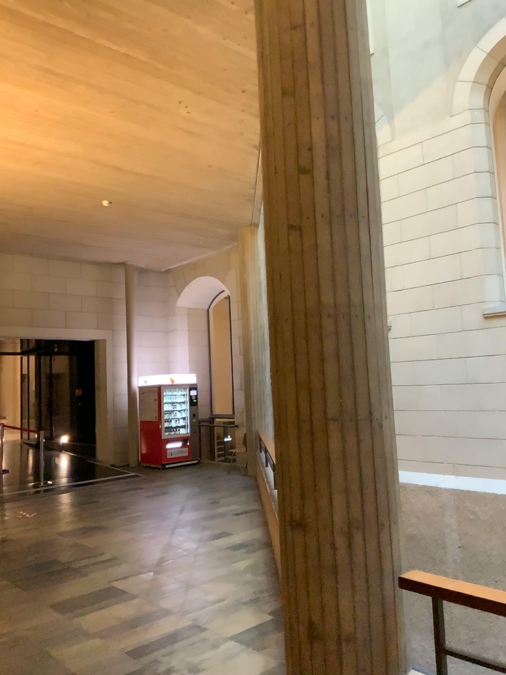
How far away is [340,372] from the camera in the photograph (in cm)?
231

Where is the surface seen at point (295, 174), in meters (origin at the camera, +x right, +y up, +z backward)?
(0.19, 0.68, -2.44)

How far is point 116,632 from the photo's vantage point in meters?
3.91

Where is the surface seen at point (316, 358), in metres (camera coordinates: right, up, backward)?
(0.27, -0.12, -2.34)

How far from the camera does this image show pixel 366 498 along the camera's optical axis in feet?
7.49

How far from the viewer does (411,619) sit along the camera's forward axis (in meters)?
2.50

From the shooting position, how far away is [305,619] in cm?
229

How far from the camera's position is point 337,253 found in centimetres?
236

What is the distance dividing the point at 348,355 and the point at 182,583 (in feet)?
10.8

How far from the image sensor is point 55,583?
15.9 feet

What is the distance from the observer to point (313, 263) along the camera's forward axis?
2.37 metres

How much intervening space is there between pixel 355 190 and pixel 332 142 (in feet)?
0.75

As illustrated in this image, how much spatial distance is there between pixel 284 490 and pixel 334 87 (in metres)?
1.76

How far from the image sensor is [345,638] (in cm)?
221

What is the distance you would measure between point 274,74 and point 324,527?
6.54ft

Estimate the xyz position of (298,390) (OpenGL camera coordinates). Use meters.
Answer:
(0.20, -0.26, -2.39)

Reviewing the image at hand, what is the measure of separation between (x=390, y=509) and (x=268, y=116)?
1.81 m
